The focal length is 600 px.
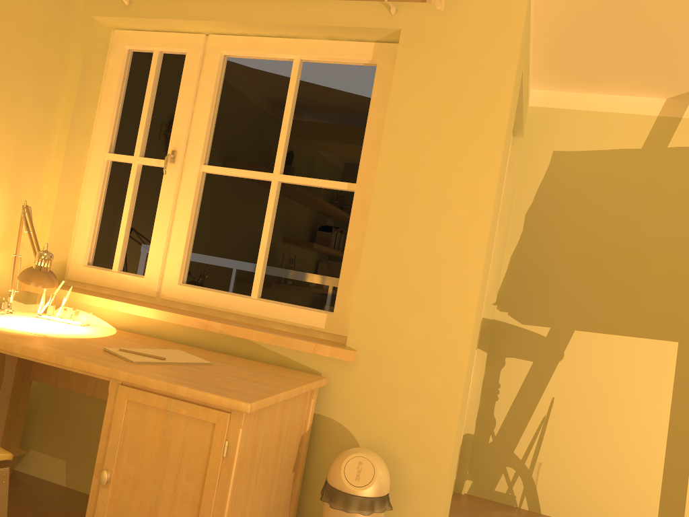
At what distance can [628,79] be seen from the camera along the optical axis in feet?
10.4

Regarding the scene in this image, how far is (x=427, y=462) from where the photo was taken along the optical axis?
2.16 m

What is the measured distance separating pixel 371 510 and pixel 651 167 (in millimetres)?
2512

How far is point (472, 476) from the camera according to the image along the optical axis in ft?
11.3

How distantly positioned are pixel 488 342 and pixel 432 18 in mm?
1897

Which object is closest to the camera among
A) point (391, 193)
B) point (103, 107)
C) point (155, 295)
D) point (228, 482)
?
point (228, 482)

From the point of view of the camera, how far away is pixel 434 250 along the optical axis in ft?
7.29

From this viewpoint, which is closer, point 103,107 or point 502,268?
point 103,107

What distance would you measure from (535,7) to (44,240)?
2.43 meters

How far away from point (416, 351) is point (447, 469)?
43 centimetres

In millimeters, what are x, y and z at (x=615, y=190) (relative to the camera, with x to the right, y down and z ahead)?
(1529, -385, 3361)

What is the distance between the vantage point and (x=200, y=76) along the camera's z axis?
2.75 metres

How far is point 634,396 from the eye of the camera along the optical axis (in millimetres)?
3247

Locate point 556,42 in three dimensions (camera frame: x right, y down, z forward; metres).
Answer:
(1.02, -1.04, 2.88)

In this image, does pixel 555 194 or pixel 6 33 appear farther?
pixel 555 194

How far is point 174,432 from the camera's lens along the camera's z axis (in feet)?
5.60

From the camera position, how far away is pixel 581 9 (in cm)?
254

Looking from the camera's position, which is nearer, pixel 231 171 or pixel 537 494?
pixel 231 171

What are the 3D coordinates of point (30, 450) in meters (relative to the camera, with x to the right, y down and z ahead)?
(-1.40, 0.86, 2.67)

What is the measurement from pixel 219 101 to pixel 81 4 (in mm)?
808

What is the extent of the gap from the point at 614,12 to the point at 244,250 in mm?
1870

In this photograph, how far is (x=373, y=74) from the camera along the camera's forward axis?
2515mm

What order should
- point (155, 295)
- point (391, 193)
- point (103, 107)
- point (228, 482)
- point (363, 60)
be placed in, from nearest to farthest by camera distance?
1. point (228, 482)
2. point (391, 193)
3. point (363, 60)
4. point (155, 295)
5. point (103, 107)
